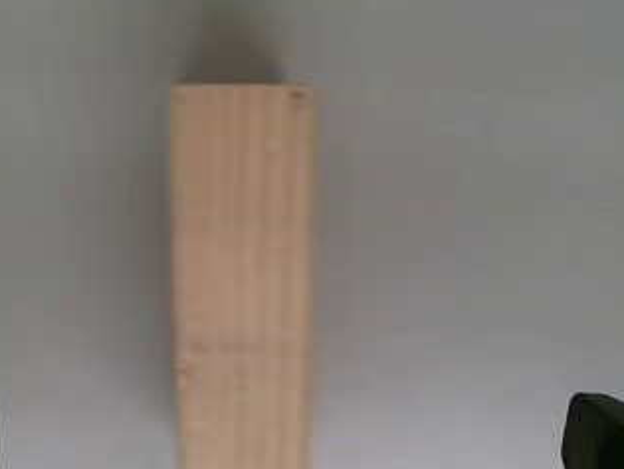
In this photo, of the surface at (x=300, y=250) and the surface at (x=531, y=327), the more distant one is the surface at (x=531, y=327).
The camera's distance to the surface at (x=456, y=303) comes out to 28 cm.
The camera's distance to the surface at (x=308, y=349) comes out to 21 cm.
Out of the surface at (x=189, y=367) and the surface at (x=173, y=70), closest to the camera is the surface at (x=189, y=367).
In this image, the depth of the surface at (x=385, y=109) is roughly 26 cm.
